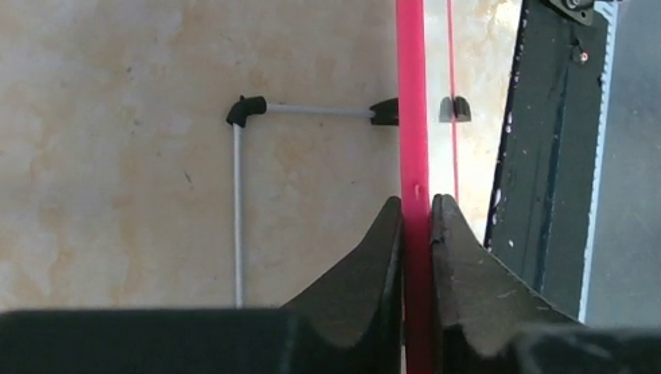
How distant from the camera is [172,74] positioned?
33.3 centimetres

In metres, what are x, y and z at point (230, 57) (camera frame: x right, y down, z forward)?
(-0.057, -0.077, 0.350)

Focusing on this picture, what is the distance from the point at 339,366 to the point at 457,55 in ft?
1.405

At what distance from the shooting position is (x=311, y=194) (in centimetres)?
37.3

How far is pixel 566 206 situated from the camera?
0.492 meters

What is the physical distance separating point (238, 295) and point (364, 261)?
259 mm

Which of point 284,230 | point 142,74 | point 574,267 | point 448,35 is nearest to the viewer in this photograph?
point 142,74

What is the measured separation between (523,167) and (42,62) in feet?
1.144

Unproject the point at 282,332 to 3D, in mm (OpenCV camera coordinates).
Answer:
(-3, 8, 35)

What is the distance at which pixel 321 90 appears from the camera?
1.242 ft

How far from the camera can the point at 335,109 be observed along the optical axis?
0.380 metres

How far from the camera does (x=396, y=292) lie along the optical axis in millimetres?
86

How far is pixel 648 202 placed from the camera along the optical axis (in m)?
0.559

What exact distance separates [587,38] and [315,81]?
0.305 metres

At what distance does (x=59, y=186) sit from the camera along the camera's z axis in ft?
1.001

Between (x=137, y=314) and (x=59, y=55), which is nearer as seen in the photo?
(x=137, y=314)

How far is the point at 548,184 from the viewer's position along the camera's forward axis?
485 millimetres

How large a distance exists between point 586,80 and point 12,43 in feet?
1.486

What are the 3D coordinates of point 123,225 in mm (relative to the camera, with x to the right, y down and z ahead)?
(-104, 19, 319)

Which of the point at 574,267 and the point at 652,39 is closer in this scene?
the point at 574,267

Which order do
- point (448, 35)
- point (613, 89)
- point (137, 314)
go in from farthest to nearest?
point (613, 89)
point (448, 35)
point (137, 314)

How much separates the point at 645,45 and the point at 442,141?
0.319m

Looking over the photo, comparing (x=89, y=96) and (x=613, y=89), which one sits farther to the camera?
(x=613, y=89)
